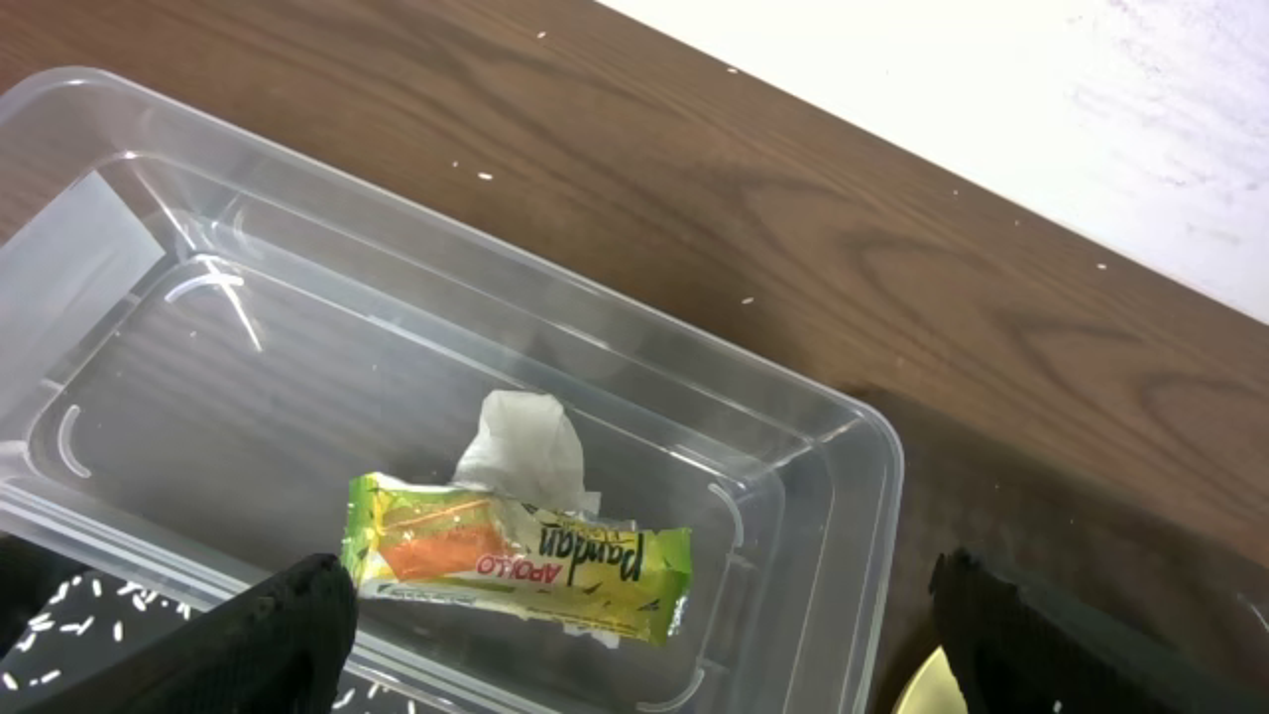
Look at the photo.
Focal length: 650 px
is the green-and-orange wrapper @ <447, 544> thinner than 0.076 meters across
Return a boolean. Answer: true
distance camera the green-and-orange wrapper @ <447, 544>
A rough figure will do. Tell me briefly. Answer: From where the picture was taken, the green-and-orange wrapper @ <447, 544> is about 24 centimeters away.
